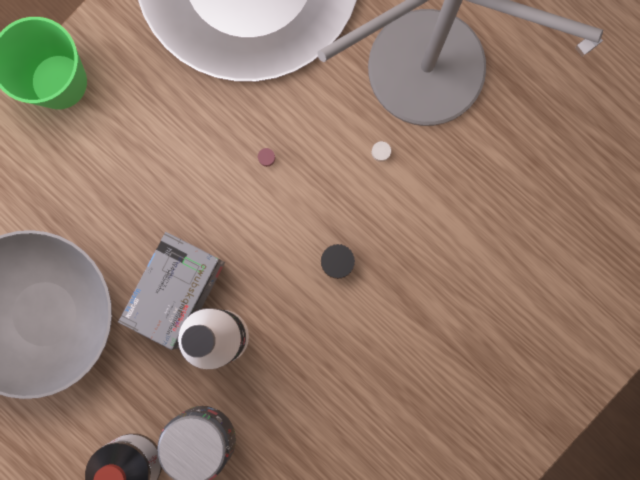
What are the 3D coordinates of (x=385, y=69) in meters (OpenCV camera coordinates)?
(0.074, -0.193, 1.215)

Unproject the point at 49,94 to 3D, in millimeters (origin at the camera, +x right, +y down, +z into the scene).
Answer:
(-309, -166, 1226)

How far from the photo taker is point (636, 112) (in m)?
1.224

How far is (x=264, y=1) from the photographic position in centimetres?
123.2

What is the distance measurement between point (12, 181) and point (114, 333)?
210mm

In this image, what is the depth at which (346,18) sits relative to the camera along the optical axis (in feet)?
3.981

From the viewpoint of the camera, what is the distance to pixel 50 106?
118.0cm

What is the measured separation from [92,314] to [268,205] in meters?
0.232

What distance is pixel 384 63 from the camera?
1.216m

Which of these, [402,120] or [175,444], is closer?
[175,444]

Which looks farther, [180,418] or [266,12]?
[266,12]

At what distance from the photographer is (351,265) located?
3.888 feet

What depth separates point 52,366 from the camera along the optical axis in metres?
1.192

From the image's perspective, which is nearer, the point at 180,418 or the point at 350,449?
the point at 180,418

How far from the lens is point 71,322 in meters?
1.208

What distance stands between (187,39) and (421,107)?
0.277 meters

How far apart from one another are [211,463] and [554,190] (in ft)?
1.600
